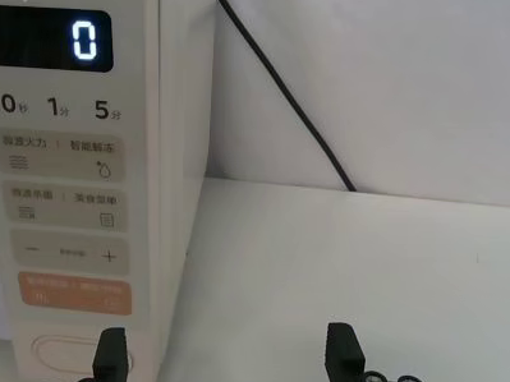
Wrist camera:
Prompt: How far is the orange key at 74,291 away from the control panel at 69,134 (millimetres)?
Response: 88

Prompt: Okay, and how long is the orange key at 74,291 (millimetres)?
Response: 58

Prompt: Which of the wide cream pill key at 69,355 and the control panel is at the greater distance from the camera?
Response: wide cream pill key

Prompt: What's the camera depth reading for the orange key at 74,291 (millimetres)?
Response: 255

